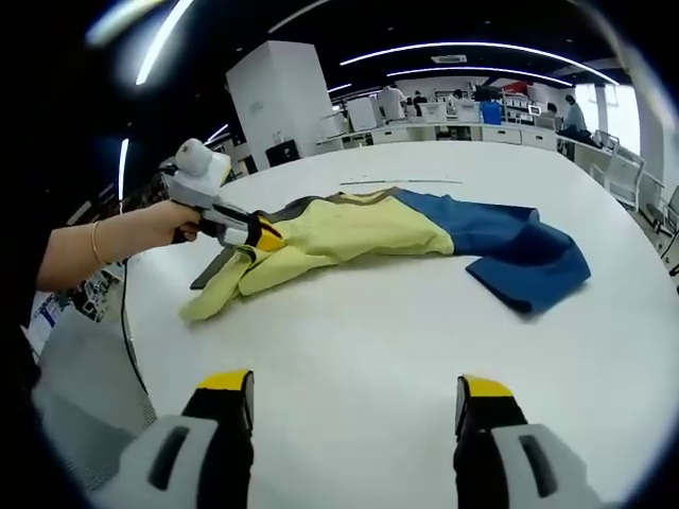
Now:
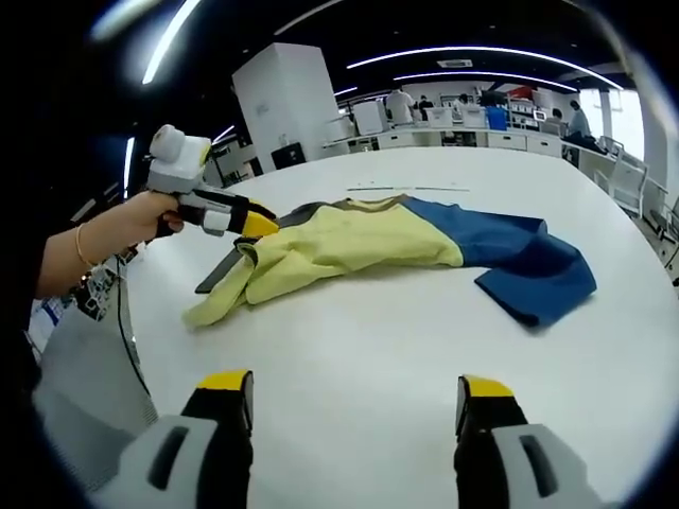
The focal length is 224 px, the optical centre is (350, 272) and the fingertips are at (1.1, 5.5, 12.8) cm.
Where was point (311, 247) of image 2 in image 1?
[304, 240]
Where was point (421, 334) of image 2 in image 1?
[413, 323]
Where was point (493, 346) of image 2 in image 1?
[486, 333]
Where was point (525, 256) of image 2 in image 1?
[517, 244]
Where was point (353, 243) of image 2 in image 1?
[345, 235]
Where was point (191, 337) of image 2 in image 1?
[187, 332]
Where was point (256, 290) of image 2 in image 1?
[248, 281]
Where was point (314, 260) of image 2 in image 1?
[307, 250]
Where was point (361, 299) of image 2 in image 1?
[353, 288]
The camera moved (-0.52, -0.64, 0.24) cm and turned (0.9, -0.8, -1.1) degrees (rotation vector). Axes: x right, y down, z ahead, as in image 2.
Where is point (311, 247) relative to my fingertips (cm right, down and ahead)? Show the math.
Match in image 1: (304, 240)
Lens distortion: small
Without the rotation = (304, 240) rotated by (-0.9, 0.8, 1.1) degrees = (308, 243)
Parallax in y = 243 - 247 = -4 px, too small to triangulate
Depth ≈ 28.8 cm
Right of the camera = (x - centre x) × depth / focal length = (311 - 350) × 28.8 / 224 = -5.0 cm
Down from the camera = (y - centre y) × depth / focal length = (247 - 272) × 28.8 / 224 = -3.2 cm
From the fingertips = (right, down, depth) - fingertips = (-5.0, -3.2, 28.8) - (1.1, 5.5, 12.8) = (-6.1, -8.7, 16.0) cm
Between the fingers? no
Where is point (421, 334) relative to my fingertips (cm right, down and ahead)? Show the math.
Match in image 1: (413, 323)
Lens distortion: small
Without the rotation = (413, 323) rotated by (-0.9, 0.8, 1.1) degrees = (416, 328)
Parallax in y = 328 - 334 = -6 px, too small to triangulate
Depth ≈ 17.2 cm
Right of the camera ≈ 5.9 cm
Down from the camera ≈ 5.1 cm
From the fingertips = (right, down, depth) - fingertips = (5.9, 5.1, 17.2) - (1.1, 5.5, 12.8) = (4.8, -0.4, 4.4) cm
Between the fingers? no
